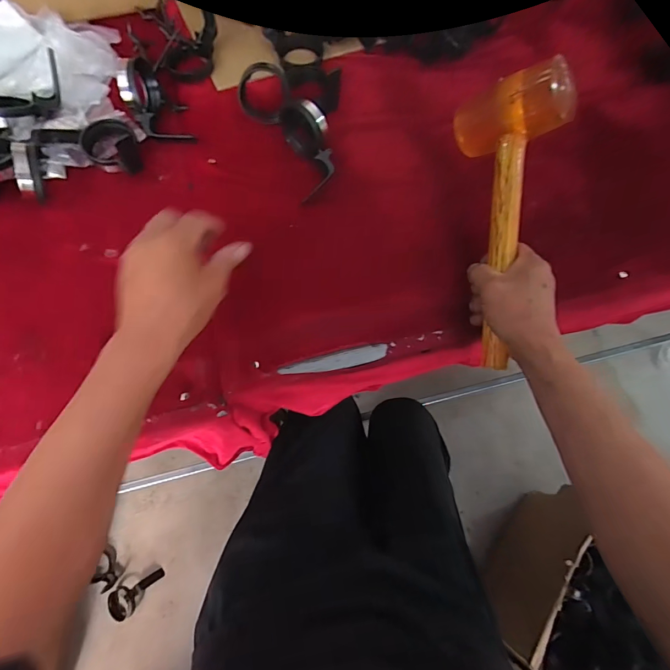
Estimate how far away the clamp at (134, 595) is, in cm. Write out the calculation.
Edge pixels: (160, 567), (115, 621)
Real size ~ 17.6 cm
Apparent size = sqrt((160 - 115)**2 + (621 - 567)**2) = 70 px
Focal length ~ 380 px
Distance = focal length * real size / apparent size = 380 * 17.6 / 70 = 95.5 cm
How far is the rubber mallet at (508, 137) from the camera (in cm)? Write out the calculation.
Edge pixels: (564, 58), (482, 365)
Real size ~ 36.3 cm
Apparent size = sqrt((564 - 482)**2 + (365 - 58)**2) = 318 px
Distance = focal length * real size / apparent size = 380 * 36.3 / 318 = 43.4 cm
